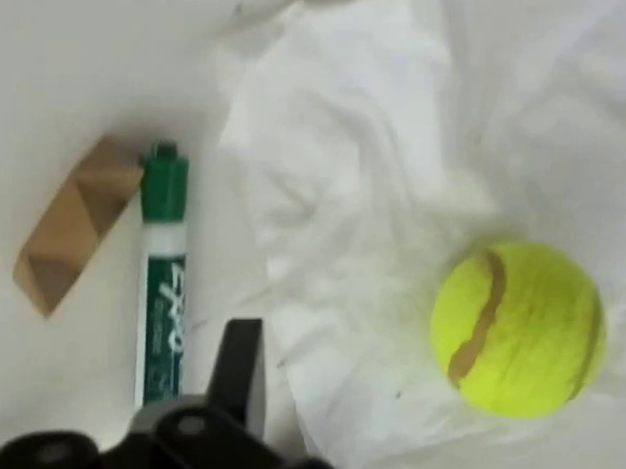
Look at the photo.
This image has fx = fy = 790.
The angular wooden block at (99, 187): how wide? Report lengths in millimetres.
roughly 21 millimetres
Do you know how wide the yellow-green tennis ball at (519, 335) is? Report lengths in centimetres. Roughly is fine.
About 6 centimetres.
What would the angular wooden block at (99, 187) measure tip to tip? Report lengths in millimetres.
I make the angular wooden block at (99, 187) about 62 millimetres.
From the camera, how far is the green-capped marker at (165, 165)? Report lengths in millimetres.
It's about 276 millimetres away.
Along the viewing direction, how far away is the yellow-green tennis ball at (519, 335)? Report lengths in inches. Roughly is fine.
The yellow-green tennis ball at (519, 335) sits about 10 inches away.
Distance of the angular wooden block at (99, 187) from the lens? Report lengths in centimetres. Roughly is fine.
About 28 centimetres from the camera.
